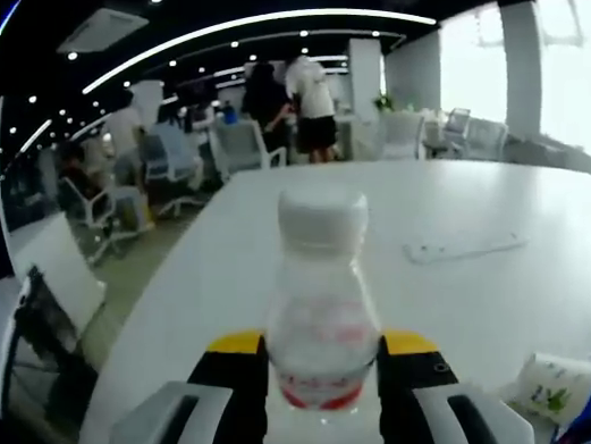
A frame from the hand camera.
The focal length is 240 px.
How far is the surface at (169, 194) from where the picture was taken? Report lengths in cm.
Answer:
Looks like 248.4 cm.
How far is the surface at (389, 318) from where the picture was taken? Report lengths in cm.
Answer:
Looks like 24.8 cm.
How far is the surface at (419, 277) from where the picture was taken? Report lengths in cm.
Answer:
Looks like 29.7 cm.
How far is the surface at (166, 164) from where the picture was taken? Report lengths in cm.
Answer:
Looks like 219.2 cm.
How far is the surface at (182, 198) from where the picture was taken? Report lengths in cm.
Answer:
Looks like 256.8 cm.
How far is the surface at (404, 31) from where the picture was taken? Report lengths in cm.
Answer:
Looks like 354.4 cm.
